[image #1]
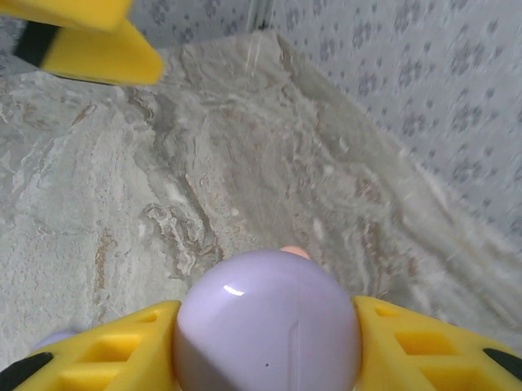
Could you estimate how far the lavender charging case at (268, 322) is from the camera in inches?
2.9
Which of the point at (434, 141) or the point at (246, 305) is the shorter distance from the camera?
point at (246, 305)
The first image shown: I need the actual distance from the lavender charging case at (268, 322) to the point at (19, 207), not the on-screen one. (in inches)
15.7
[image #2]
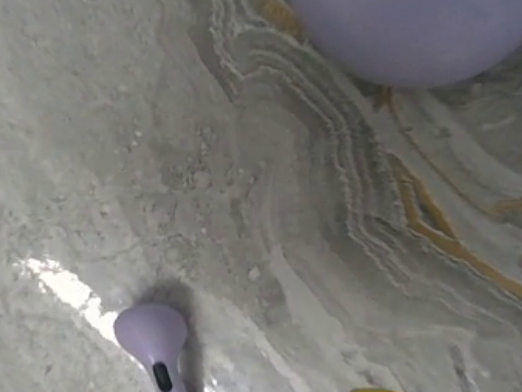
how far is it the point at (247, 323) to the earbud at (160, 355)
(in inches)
0.8
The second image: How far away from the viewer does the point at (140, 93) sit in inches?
5.3
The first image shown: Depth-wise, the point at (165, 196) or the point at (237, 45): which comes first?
point at (165, 196)
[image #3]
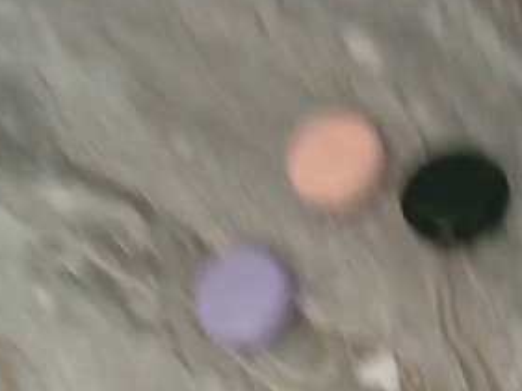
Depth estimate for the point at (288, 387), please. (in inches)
13.0
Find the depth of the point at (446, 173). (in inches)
12.9
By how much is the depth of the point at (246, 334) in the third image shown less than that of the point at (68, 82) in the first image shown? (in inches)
6.0
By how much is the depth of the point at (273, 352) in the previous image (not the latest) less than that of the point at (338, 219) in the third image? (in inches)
8.7
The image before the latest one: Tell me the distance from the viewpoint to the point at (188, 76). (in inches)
5.2
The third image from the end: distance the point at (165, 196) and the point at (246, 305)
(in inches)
14.0
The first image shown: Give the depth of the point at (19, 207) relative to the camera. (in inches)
14.1
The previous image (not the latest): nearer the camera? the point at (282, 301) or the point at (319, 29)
point at (319, 29)
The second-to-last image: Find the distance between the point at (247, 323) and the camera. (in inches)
5.5
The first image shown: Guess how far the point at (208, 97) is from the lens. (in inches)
21.0
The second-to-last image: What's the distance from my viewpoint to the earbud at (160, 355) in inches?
5.1
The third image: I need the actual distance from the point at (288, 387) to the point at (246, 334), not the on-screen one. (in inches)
1.3
